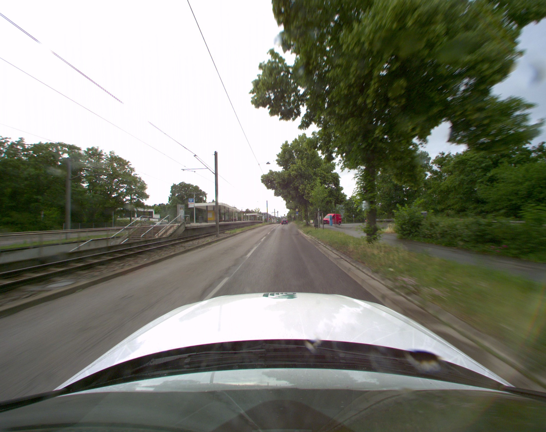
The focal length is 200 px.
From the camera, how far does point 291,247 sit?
10.9 meters

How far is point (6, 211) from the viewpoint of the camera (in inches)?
1068

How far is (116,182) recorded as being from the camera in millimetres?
36763

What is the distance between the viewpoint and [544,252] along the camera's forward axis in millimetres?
6002

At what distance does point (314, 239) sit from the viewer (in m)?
12.8

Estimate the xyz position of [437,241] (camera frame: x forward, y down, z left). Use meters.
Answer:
(9.70, 1.24, -7.63)

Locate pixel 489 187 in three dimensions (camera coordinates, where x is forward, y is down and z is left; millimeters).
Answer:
(20553, -2723, -21432)

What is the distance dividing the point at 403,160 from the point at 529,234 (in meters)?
4.93

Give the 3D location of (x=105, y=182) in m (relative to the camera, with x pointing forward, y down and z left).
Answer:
(34.98, -5.49, 29.31)

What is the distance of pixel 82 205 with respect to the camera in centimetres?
3340

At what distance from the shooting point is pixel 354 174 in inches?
338

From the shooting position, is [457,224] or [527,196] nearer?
[457,224]

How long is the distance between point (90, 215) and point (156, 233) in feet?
97.5

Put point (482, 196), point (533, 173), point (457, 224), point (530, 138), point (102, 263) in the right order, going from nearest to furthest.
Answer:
point (530, 138) < point (102, 263) < point (457, 224) < point (533, 173) < point (482, 196)

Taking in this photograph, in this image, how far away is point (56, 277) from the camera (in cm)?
556

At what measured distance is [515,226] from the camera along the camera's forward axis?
649 centimetres

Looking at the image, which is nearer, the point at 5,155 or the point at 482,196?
the point at 482,196

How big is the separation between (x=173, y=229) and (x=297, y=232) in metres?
11.6

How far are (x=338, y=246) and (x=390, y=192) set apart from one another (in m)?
39.0

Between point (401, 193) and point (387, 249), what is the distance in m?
38.0

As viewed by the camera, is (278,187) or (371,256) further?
(278,187)

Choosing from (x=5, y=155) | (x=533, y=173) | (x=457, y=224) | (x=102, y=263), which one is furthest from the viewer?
(x=5, y=155)

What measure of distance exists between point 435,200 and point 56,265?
39.7 metres
